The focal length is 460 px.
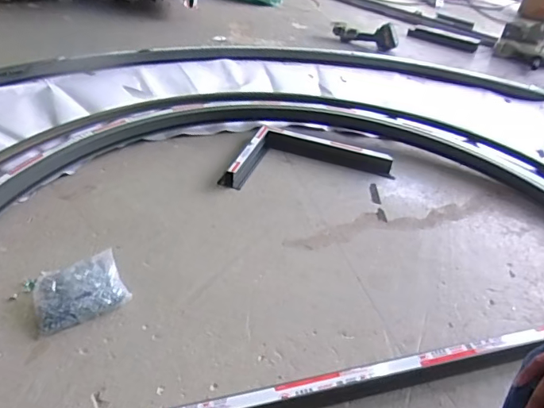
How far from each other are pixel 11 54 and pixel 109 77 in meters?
0.622

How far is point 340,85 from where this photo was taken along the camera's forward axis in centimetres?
212.8

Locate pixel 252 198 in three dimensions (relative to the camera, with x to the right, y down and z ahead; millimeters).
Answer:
(-57, -17, 1322)

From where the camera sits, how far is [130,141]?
148.1cm

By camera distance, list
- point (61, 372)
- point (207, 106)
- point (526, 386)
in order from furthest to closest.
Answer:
point (207, 106) → point (61, 372) → point (526, 386)

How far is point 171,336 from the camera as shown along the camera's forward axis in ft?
3.080

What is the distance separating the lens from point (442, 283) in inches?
44.56

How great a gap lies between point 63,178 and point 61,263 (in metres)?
0.321

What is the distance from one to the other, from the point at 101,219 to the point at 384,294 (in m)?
0.730

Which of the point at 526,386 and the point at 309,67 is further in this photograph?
the point at 309,67

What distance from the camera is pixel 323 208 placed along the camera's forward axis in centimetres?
132.6

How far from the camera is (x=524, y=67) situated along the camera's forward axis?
247.4cm

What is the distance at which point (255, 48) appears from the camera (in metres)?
2.289

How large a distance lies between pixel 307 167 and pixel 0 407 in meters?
1.041

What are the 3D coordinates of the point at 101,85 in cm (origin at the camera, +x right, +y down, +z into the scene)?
(-70.2, -48.8, 187.9)

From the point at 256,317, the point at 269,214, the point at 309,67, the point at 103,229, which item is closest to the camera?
the point at 256,317

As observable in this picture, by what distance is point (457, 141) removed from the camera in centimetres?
162.8

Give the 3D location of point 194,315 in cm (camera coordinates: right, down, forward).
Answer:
(-16.6, 24.0, 98.3)

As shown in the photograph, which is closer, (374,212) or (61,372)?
(61,372)

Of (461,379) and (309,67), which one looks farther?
(309,67)

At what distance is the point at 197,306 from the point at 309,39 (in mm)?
1914

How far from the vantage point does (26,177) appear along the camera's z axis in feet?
4.040

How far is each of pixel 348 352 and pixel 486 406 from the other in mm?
276
